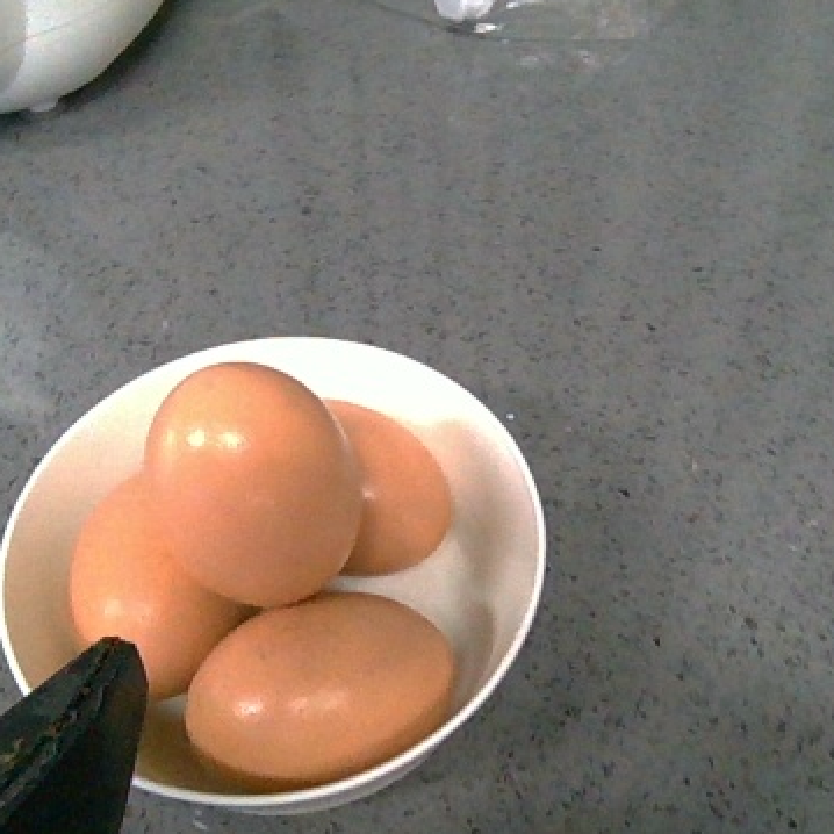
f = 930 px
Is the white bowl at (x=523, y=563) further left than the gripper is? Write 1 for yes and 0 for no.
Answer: 0
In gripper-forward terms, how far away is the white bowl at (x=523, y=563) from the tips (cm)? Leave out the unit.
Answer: 8.7
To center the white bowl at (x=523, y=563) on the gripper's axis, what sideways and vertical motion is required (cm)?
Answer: 1.3 to the right, 5.1 down
